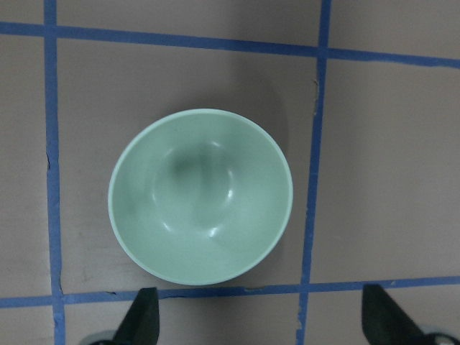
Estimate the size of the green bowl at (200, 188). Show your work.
Physical span ≈ 13.9 cm
Edge pixels: (108, 197), (292, 197)
Span in pixels = 292 − 108 = 184 px
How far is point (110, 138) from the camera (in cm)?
29.8
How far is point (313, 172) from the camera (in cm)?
33.3
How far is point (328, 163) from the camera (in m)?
0.334
